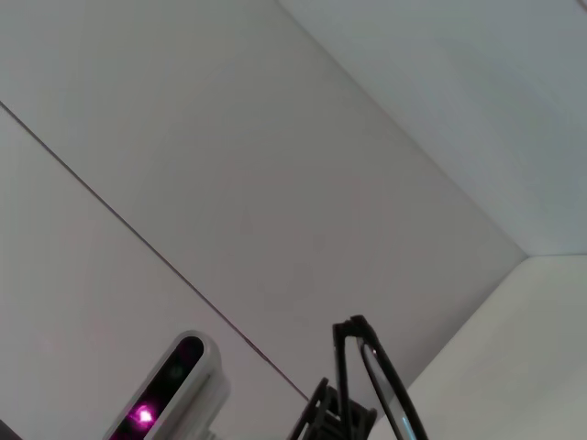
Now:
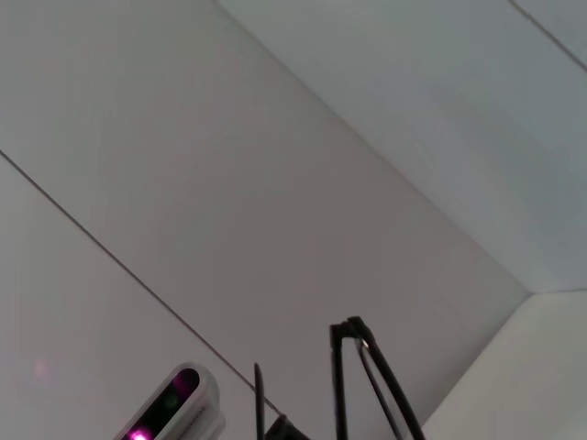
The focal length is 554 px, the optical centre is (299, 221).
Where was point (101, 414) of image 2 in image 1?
[95, 362]
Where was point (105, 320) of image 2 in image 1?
[99, 270]
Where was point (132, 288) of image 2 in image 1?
[127, 239]
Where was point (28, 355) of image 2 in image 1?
[22, 302]
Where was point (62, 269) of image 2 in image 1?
[56, 217]
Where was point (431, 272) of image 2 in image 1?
[429, 232]
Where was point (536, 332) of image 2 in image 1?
[530, 294]
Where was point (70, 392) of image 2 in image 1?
[64, 340]
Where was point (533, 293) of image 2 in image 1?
[530, 256]
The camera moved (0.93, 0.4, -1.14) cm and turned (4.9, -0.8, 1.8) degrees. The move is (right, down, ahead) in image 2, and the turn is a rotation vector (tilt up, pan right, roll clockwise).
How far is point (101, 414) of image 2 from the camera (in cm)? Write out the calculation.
Match in image 1: (95, 362)
Lens distortion: small
Corrected for the turn = (95, 362) rotated by (-4.9, 0.8, -1.8) degrees = (104, 419)
Shift in y = 419 - 414 = 5 px, too small to triangulate
Estimated depth ~ 84.1 cm
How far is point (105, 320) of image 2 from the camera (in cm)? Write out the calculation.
Match in image 1: (99, 270)
Lens distortion: small
Corrected for the turn = (99, 270) rotated by (-4.9, 0.8, -1.8) degrees = (108, 324)
Shift in y = 324 - 320 = 4 px, too small to triangulate
Estimated depth ~ 84.6 cm
